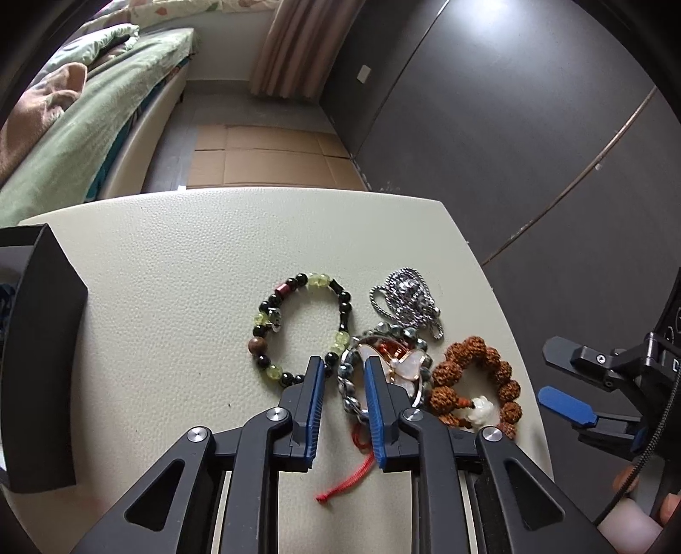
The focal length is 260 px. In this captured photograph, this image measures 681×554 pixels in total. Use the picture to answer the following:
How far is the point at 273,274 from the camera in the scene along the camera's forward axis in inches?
6.09

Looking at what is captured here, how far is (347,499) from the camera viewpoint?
0.11 m

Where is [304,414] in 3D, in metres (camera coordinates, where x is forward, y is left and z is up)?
(0.078, 0.012, -0.038)

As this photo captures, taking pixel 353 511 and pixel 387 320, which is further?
pixel 387 320

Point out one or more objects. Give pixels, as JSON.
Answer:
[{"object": "black box", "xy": [38, 362]}, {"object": "grey bead strand", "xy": [347, 394]}]

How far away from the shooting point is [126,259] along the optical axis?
119mm

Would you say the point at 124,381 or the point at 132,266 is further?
the point at 132,266

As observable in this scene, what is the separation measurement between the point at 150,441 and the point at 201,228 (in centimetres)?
13.0

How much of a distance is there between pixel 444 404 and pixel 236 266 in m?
0.15

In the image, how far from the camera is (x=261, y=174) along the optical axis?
829 mm

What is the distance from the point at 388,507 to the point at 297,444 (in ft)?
0.31

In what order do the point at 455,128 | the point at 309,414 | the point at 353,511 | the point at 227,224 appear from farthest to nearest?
the point at 455,128, the point at 227,224, the point at 353,511, the point at 309,414

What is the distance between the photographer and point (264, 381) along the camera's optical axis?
0.12 meters

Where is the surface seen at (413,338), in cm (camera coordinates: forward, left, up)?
(15.7, -4.4, -2.6)

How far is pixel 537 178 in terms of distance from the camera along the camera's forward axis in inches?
16.13

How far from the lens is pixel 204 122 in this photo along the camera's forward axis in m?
0.88

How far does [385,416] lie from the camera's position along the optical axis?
0.253 feet

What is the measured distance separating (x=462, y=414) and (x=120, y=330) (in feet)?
0.66
